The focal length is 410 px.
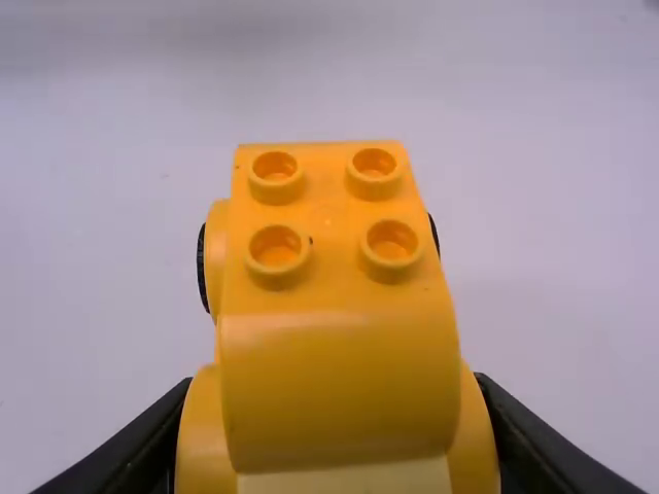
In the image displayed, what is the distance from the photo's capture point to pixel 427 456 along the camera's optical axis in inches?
2.42

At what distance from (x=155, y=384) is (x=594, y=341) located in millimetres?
184

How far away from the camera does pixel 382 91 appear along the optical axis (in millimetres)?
273

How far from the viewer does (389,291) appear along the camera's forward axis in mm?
60

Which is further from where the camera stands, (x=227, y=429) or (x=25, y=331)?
(x=25, y=331)

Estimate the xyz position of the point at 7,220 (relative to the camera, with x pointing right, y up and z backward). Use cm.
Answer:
(-16.4, 1.6, -20.3)

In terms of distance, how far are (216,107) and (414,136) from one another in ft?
0.416

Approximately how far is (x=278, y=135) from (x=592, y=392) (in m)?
0.204

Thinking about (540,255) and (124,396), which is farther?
(540,255)

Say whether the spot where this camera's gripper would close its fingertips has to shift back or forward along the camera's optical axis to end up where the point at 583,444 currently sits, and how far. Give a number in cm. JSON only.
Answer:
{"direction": "forward", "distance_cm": 5.4}

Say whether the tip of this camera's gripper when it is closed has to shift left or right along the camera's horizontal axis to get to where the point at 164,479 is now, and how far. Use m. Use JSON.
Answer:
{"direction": "left", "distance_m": 0.027}

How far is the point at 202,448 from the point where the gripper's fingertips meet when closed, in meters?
0.036

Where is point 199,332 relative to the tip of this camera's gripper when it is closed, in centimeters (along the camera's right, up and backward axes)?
(-5.6, 0.0, -7.6)

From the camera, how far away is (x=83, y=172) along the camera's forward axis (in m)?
0.224

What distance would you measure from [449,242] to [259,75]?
0.179 metres

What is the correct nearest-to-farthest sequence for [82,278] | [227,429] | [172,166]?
[227,429]
[82,278]
[172,166]

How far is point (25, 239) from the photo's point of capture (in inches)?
7.75

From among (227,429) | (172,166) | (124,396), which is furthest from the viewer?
(172,166)

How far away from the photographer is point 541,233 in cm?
20.5

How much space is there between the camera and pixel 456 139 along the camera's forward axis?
246mm

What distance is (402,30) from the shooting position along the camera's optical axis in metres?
0.321

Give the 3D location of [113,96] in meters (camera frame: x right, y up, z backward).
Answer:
(-0.143, 0.103, -0.264)

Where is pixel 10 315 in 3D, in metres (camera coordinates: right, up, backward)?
(-0.139, -0.028, -0.173)

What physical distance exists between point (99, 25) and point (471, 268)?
0.336 metres

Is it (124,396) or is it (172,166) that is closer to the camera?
(124,396)

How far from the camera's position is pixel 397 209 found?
0.069 meters

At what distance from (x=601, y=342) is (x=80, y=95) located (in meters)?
0.329
